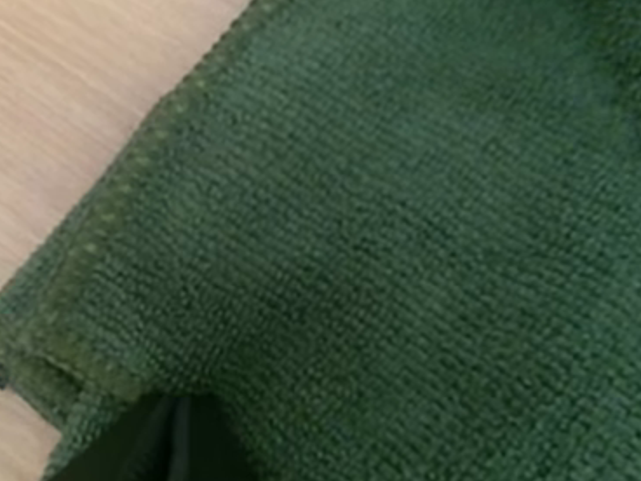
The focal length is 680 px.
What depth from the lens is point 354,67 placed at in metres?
0.131

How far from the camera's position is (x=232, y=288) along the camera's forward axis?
0.389 feet

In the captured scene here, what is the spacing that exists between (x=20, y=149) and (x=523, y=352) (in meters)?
0.104

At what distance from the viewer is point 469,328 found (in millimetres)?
123

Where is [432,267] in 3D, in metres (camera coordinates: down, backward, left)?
(0.005, -0.124, -0.020)

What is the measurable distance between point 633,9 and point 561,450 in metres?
0.090

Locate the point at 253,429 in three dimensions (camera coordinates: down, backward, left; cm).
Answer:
(3.2, -11.5, 1.2)

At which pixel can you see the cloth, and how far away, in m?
(431, 222), 0.126 m

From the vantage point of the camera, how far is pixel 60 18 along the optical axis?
5.50 inches

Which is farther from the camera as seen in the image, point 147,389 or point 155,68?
point 155,68

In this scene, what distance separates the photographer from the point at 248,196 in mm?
122

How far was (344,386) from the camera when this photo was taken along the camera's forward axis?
118mm

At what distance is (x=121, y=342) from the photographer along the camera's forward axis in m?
0.114

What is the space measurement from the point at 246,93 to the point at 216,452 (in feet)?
0.215

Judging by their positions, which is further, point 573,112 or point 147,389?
point 573,112

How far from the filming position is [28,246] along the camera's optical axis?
0.418 ft
